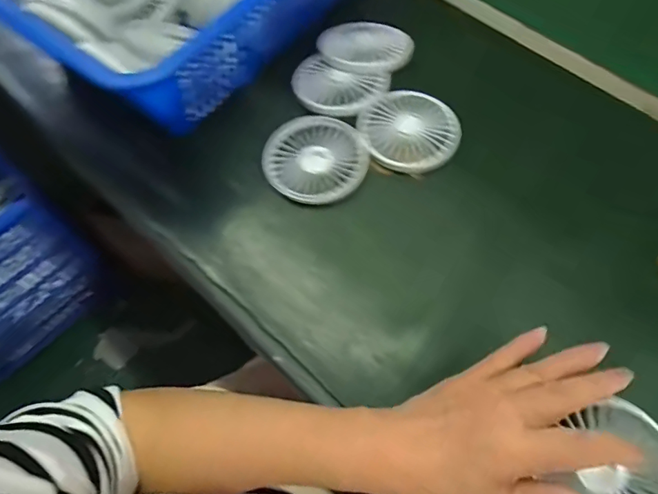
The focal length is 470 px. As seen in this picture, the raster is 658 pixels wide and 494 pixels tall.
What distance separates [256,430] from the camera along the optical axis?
294 millimetres

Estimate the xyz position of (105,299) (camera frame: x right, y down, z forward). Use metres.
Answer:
(-0.527, 0.123, 1.100)

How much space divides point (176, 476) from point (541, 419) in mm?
225

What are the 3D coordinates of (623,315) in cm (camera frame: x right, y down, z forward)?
(23.9, 5.6, 37.9)

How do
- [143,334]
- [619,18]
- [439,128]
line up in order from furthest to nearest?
[143,334] > [619,18] > [439,128]

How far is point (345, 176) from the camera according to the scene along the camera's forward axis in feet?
1.353

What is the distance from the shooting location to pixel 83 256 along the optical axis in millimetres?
1002

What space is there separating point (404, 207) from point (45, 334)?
3.212ft

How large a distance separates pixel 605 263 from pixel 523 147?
0.118m

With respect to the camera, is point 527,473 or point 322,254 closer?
point 527,473

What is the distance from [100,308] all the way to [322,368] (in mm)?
920

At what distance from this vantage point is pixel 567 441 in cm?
26.4

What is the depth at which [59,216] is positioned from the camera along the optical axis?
2.912 feet

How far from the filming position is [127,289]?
1095 millimetres

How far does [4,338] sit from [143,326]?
273mm

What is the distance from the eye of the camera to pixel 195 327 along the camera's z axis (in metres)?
1.113

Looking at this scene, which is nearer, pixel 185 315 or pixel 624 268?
pixel 624 268

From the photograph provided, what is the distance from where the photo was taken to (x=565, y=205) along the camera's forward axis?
1.286 feet

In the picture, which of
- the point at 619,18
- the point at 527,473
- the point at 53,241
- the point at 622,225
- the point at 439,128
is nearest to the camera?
the point at 527,473

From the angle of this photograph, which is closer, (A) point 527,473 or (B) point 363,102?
(A) point 527,473

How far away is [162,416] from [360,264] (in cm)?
18.7

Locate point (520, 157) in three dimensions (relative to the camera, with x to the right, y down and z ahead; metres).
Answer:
(0.167, -0.078, 0.409)

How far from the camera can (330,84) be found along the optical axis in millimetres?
451
